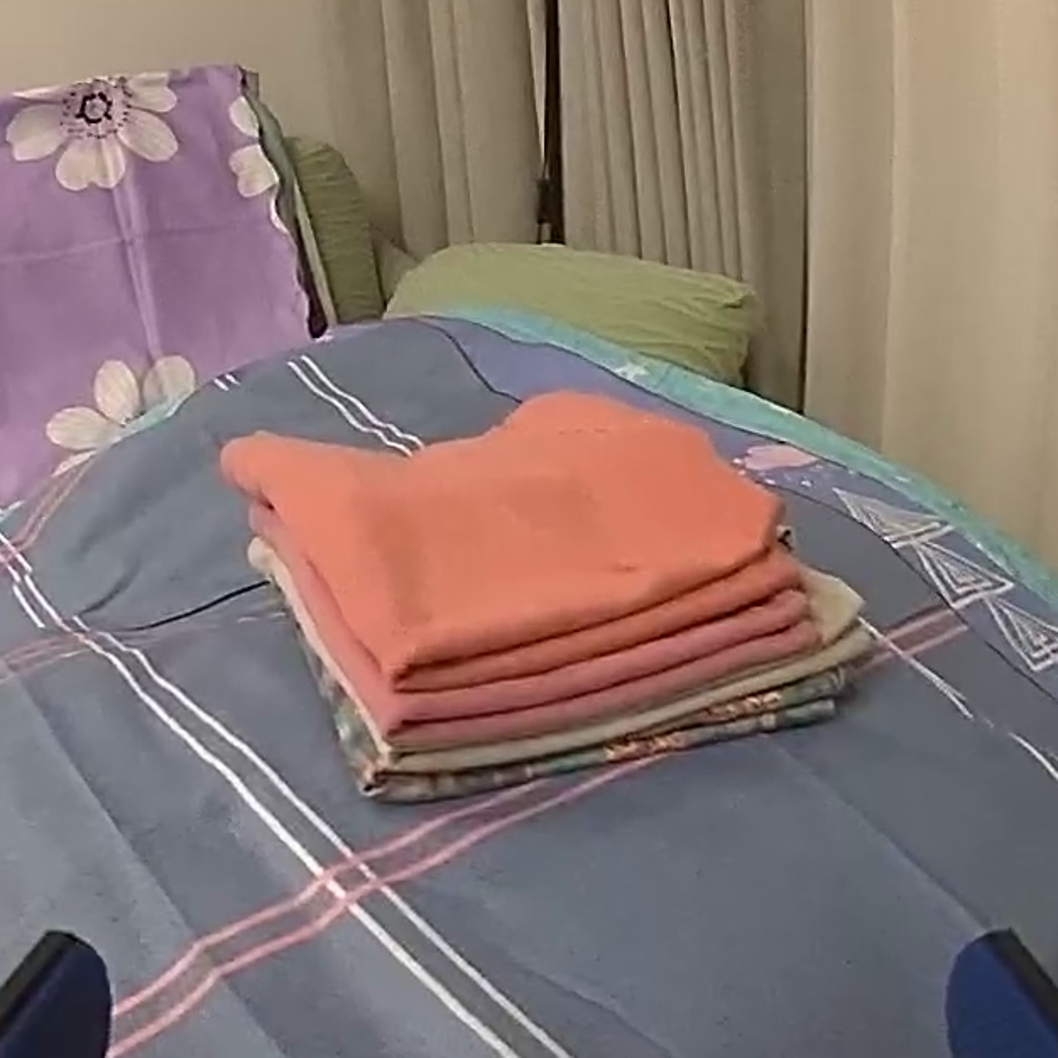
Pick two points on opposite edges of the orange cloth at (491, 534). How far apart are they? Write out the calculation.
Physical size ~ 19.7 cm
Endpoints: (309, 560), (774, 495)
Size in the image = sqrt((774 - 309)**2 + (560 - 495)**2) = 470 px
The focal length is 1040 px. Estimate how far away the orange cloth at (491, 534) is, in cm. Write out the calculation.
Distance = focal length * physical size / size in the image = 1040 * 19.7 / 470 = 43.6 cm
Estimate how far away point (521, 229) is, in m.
1.39
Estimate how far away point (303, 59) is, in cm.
151.7
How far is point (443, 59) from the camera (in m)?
1.35
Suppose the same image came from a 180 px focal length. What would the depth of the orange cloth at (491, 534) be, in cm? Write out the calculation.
Distance = focal length * physical size / size in the image = 180 * 19.7 / 470 = 7.5 cm
